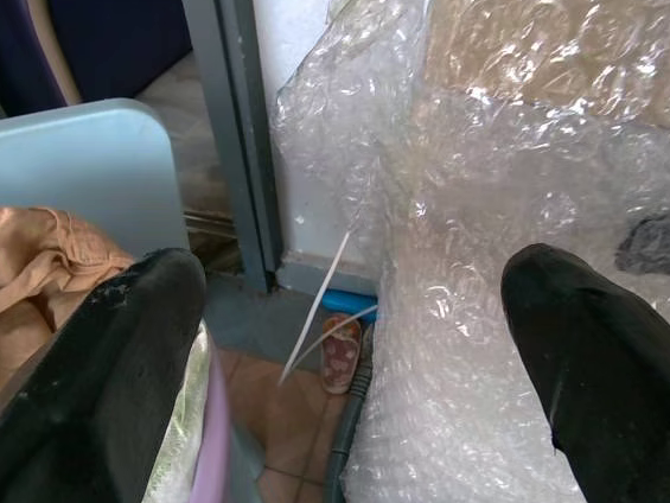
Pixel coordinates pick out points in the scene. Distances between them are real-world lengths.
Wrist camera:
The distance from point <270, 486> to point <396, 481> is 25 in.
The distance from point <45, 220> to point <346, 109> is 8 in.
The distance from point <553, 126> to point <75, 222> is 10 in.
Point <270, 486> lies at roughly 32 in from the camera.
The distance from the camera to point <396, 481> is 9 in.
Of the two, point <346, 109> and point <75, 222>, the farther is point <75, 222>.
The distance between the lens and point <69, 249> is 10 in.
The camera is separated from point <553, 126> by 4 in.
